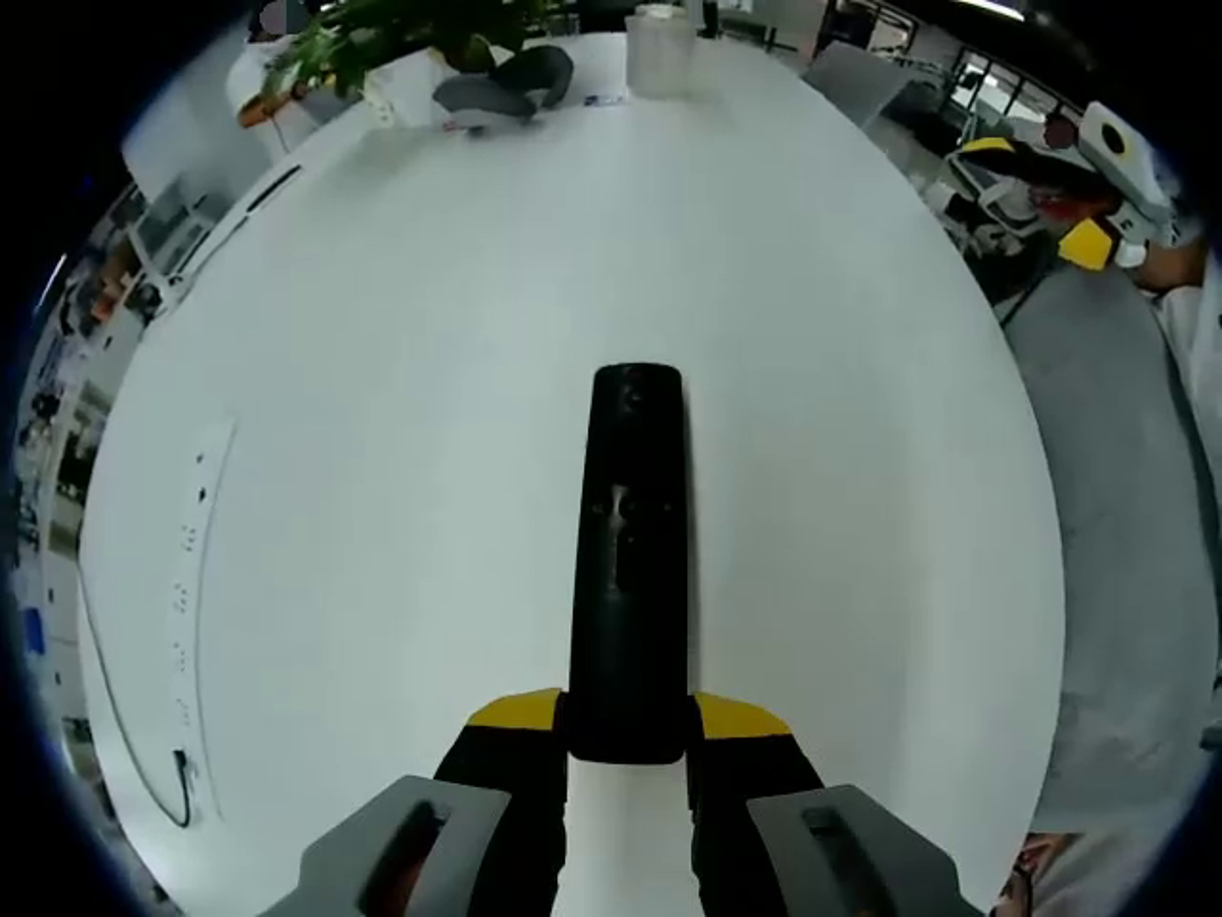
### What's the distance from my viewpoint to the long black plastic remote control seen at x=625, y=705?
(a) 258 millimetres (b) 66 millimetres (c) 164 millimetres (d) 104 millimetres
(d) 104 millimetres

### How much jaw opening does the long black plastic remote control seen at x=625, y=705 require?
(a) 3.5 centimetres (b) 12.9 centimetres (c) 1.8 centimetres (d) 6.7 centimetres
(a) 3.5 centimetres

